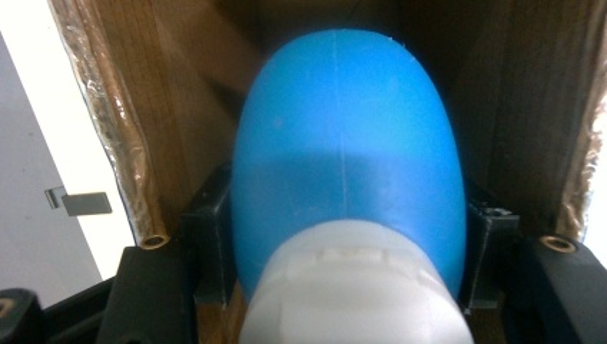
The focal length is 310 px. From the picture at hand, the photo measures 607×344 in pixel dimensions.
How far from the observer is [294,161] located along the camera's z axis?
70mm

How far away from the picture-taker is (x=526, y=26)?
7.4 cm

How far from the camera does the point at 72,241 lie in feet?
3.47

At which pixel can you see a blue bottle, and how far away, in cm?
(347, 142), 6.8 cm

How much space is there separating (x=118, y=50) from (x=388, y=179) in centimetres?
6.4

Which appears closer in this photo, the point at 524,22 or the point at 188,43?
the point at 524,22

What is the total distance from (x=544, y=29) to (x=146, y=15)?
0.302ft

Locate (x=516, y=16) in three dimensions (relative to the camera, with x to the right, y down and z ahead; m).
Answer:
(0.054, -0.039, 0.078)

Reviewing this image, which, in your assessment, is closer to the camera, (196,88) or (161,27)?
(161,27)

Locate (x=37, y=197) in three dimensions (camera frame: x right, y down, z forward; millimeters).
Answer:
(-868, 81, 1006)

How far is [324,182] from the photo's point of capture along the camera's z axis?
0.07m

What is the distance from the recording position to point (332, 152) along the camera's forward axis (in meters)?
0.07

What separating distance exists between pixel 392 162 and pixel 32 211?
52.84 inches

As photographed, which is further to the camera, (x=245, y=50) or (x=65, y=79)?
(x=65, y=79)

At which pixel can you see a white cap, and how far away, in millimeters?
[354,287], 52 millimeters

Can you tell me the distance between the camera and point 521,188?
69 mm

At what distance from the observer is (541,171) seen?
0.07m

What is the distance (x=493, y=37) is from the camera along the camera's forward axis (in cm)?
8.9

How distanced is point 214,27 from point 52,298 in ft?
4.84
